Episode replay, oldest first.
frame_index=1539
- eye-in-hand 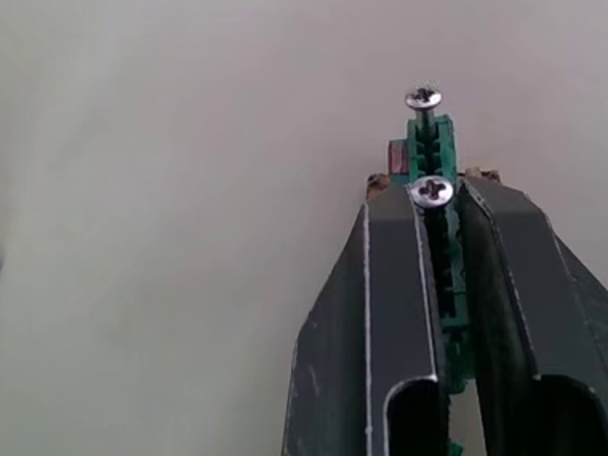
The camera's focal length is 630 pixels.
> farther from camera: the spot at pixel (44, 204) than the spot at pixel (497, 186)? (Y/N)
Y
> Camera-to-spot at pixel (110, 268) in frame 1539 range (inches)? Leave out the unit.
4.8
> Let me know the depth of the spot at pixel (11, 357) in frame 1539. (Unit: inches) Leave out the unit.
4.8
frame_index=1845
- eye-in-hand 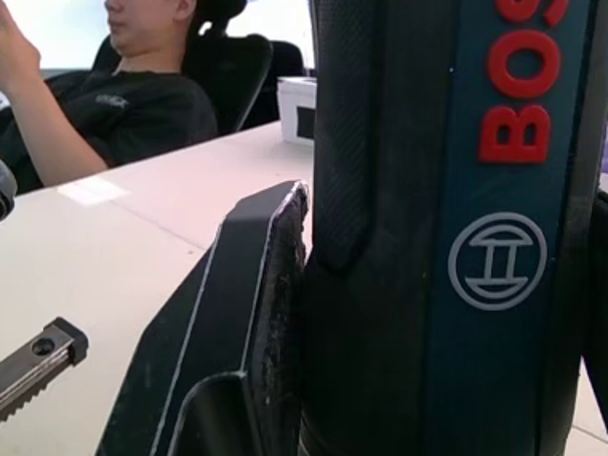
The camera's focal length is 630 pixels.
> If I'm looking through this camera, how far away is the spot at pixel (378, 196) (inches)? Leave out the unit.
2.7
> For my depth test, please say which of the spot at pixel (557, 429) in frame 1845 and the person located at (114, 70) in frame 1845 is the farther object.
person located at (114, 70) in frame 1845
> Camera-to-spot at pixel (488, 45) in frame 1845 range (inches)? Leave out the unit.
2.4
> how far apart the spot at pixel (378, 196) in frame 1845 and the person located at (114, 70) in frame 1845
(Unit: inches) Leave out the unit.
43.6
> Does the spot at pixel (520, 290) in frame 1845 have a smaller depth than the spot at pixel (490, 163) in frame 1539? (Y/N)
Y
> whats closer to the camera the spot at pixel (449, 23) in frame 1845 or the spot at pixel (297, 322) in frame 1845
spot at pixel (449, 23) in frame 1845
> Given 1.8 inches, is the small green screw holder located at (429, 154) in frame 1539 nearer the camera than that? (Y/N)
N
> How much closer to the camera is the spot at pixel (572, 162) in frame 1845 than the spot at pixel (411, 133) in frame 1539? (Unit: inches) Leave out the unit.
1.4
